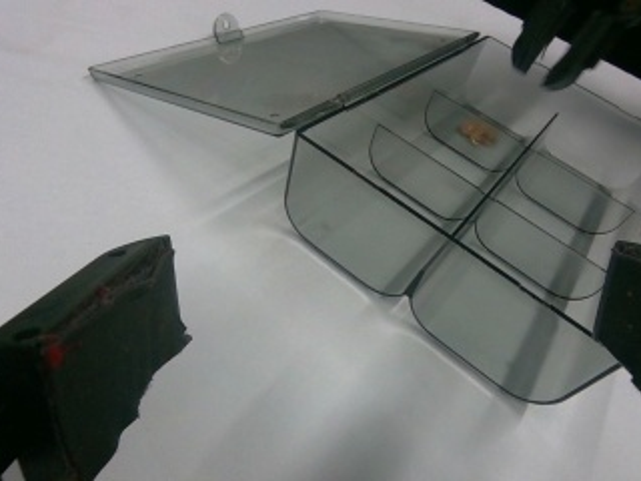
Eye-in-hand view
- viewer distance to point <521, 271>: 0.189 m
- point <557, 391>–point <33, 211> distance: 0.188 m
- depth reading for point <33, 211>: 0.160 m
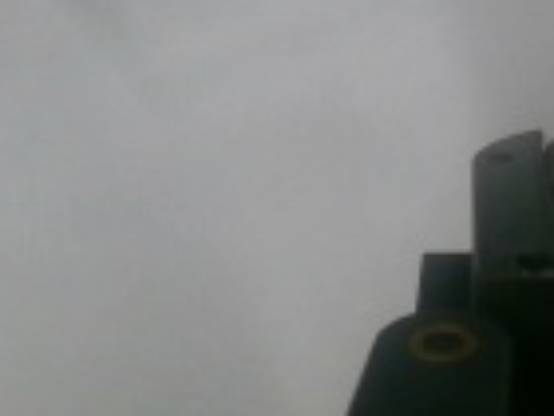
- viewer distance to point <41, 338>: 0.181 m
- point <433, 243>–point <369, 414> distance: 0.104 m
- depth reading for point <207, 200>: 0.173 m
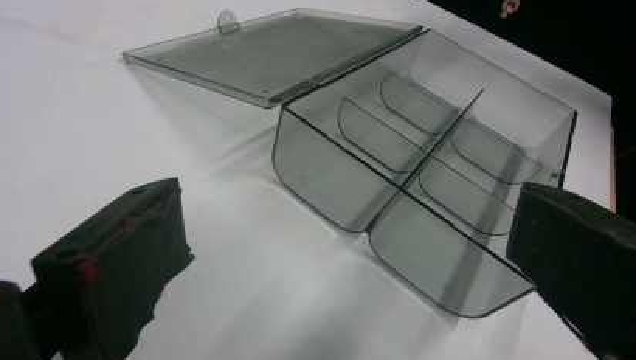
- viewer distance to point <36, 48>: 0.198 m
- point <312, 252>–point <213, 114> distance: 0.104 m
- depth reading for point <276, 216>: 0.163 m
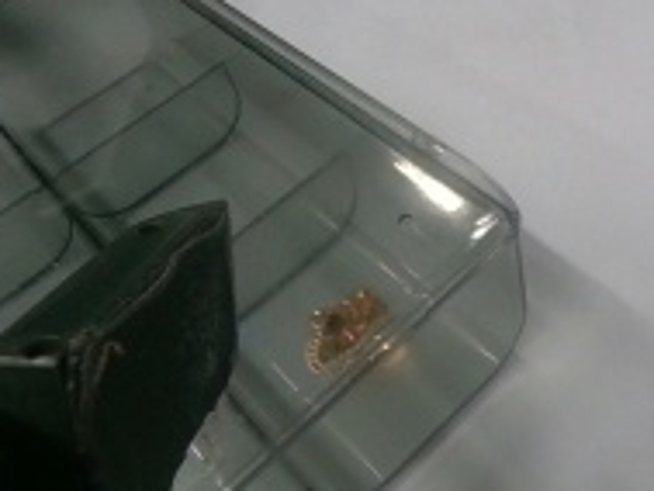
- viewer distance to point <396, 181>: 0.165 m
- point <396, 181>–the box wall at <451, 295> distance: 0.037 m
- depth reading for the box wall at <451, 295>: 0.137 m
